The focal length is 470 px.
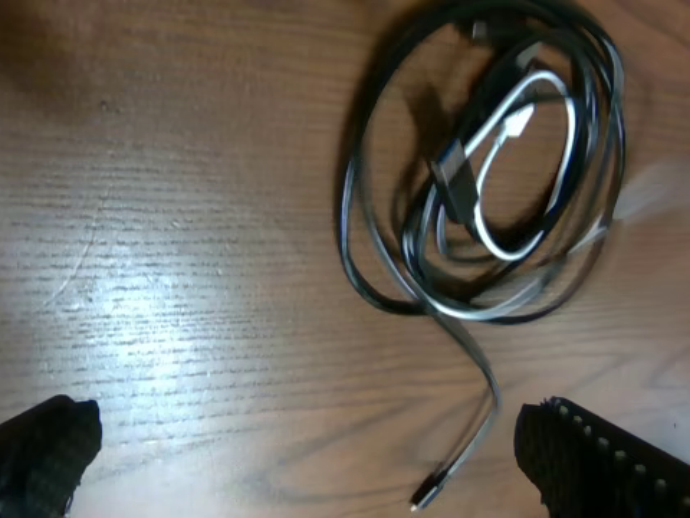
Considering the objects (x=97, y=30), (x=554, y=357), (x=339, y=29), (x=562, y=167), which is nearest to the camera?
(x=97, y=30)

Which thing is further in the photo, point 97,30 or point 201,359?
point 201,359

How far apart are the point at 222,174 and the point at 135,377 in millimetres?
89

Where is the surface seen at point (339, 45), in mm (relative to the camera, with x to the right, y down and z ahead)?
(-2, -74, 161)

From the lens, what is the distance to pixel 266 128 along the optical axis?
16.2 centimetres

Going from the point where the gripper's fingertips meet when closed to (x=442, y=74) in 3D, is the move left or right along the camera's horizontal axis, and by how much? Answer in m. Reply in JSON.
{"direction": "right", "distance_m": 0.045}

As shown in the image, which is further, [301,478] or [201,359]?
[301,478]

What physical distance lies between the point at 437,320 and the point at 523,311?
0.06m

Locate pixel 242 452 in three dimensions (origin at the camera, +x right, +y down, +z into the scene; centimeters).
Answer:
(-5.1, 9.4, 22.4)

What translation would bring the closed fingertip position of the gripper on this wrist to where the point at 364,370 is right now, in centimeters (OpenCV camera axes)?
(1.7, 2.2, 14.2)

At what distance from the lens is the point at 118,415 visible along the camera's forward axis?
18.4cm

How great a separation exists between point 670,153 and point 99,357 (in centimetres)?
30.6

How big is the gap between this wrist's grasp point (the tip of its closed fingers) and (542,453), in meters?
0.05

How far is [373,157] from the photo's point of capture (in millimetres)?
186

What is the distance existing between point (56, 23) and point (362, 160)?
0.358 feet

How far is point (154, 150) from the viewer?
0.15m

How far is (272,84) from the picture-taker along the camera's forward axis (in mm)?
156

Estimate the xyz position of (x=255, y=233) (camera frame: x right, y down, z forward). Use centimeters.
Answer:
(-3.5, -1.0, 17.7)

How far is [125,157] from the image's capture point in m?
0.14

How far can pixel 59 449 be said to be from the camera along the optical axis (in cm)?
8.5

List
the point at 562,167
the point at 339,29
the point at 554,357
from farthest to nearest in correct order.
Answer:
1. the point at 554,357
2. the point at 562,167
3. the point at 339,29

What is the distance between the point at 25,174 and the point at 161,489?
155mm

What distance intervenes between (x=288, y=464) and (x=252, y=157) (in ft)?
0.54

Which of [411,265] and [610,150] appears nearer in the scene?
[411,265]

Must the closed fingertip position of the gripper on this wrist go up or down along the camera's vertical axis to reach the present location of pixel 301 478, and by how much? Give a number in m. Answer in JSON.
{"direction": "down", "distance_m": 0.086}

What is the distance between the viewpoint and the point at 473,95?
191 mm

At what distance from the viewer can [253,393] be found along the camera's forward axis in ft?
0.69
